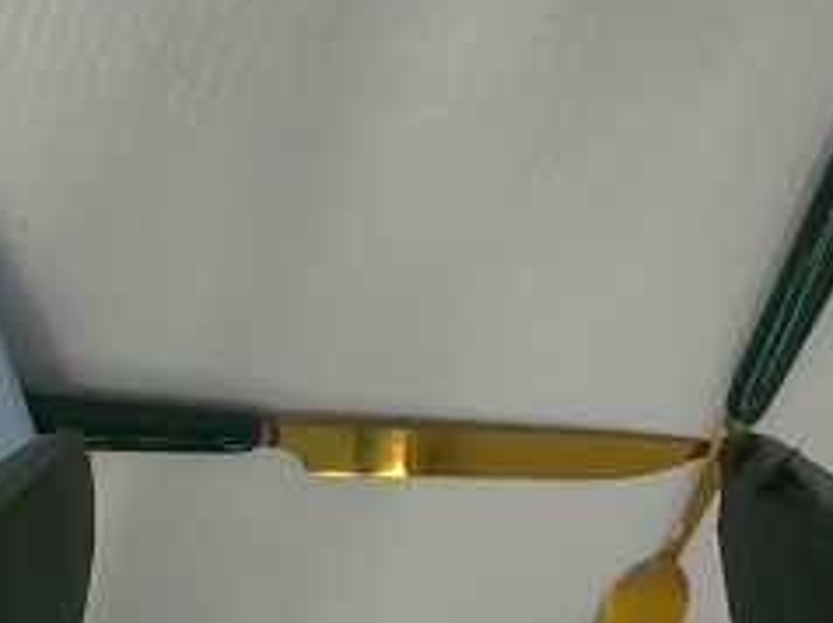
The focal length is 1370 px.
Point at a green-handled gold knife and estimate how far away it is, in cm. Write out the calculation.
Position in the image: (393, 449)
Edges: (38, 424), (674, 466)
Apparent size = sqrt((674 - 38)**2 + (466 - 424)**2) = 637 px
Real size ~ 16.0 cm
Depth = focal length * real size / apparent size = 1370 * 16.0 / 637 = 34.4 cm
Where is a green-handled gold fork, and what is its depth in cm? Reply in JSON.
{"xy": [642, 610], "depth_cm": 37.5}
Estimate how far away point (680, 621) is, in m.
0.377
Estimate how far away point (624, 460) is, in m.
0.351
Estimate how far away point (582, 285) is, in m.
0.326
